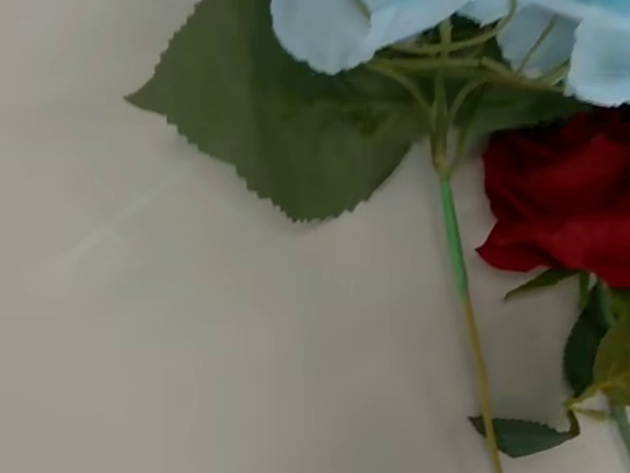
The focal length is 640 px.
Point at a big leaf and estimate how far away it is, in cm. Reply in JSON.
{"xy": [228, 77], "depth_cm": 19.7}
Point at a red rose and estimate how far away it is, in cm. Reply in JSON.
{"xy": [589, 193], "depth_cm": 21.3}
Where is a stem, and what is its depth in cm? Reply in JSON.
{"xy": [450, 223], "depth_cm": 25.2}
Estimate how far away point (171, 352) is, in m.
0.231
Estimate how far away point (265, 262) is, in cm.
23.6
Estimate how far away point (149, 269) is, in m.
0.224
